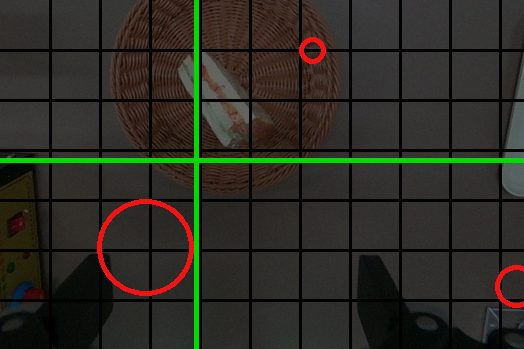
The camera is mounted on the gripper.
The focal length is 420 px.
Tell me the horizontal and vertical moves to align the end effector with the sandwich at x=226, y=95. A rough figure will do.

Left: 37 mm, up: 33 mm

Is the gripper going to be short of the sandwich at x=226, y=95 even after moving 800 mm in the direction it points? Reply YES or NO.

NO

